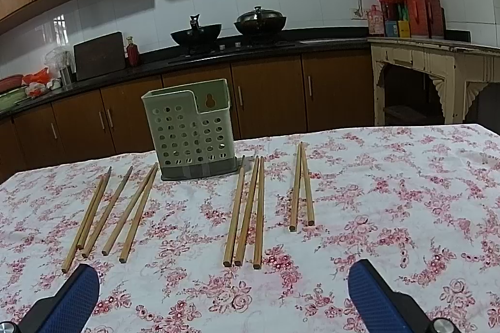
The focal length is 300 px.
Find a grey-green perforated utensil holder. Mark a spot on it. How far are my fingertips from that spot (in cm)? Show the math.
Where the fingertips would meet: pixel (227, 261), depth ≈ 12.9 cm
Grey-green perforated utensil holder: pixel (188, 118), depth ≈ 44.7 cm
Forward = object depth − fingertip depth = 44.7 − 12.9 = 31.8 cm
Right of the fingertips ≈ -5.5 cm
Down from the fingertips ≈ -12.8 cm
Distance = √(forward² + right² + down²) = √(31.8² + (-5.5)² + (-12.8)²) = 34.7 cm
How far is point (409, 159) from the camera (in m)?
0.44
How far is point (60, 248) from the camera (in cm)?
35.4
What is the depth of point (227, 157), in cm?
48.5
